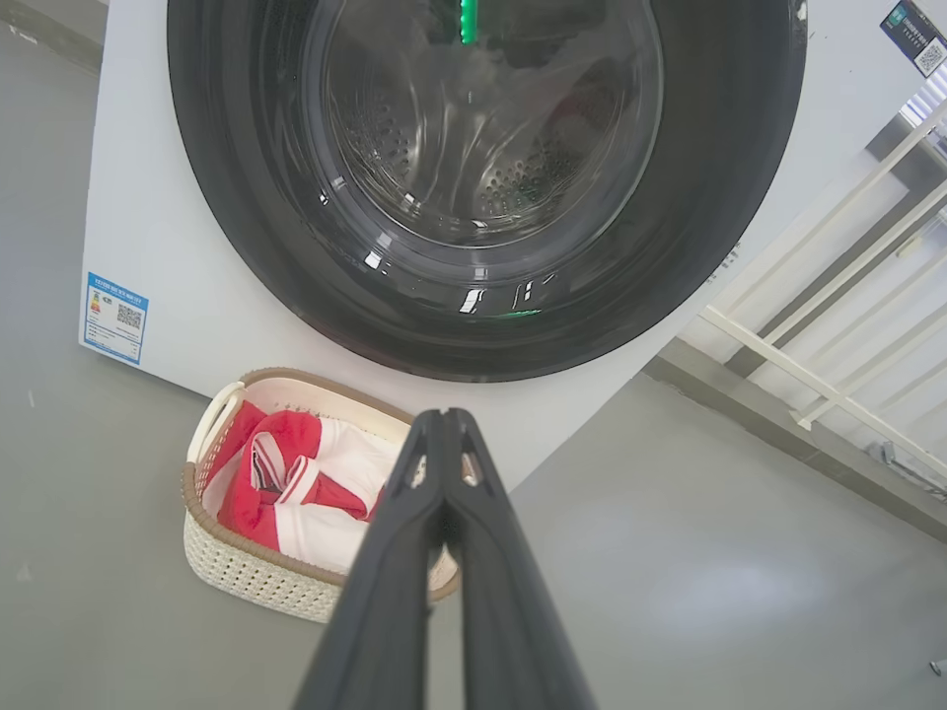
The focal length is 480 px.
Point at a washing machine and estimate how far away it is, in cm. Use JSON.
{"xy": [436, 195], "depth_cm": 48.8}
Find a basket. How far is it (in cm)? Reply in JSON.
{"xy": [273, 580], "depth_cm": 44.0}
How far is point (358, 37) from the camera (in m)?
0.40
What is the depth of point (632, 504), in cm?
99.7
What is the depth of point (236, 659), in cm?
46.7
